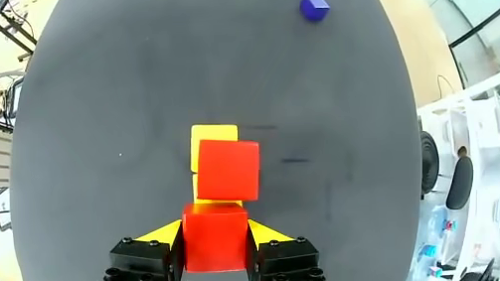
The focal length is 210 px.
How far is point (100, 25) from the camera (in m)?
0.238
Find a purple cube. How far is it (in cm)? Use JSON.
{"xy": [313, 7], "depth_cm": 22.9}
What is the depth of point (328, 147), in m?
0.229
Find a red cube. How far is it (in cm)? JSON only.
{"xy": [228, 163], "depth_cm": 10.4}
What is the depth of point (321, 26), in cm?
25.3
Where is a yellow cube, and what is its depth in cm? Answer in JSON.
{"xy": [201, 131], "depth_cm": 13.3}
